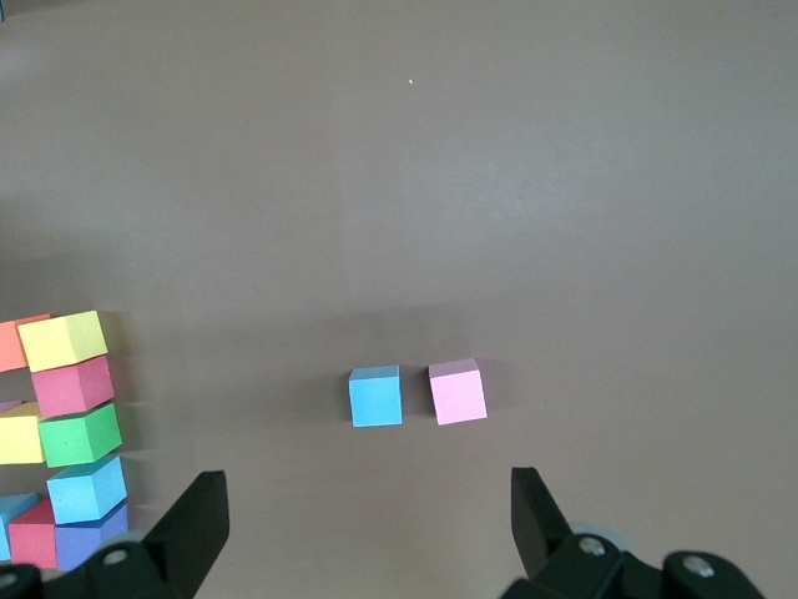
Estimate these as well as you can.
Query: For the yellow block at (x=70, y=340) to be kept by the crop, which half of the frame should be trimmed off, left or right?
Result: Right
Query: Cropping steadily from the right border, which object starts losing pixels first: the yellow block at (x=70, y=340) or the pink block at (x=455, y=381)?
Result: The pink block
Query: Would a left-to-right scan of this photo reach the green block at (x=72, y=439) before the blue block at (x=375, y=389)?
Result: Yes
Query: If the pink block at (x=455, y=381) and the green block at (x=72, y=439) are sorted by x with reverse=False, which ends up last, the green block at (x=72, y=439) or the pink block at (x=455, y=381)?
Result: The pink block
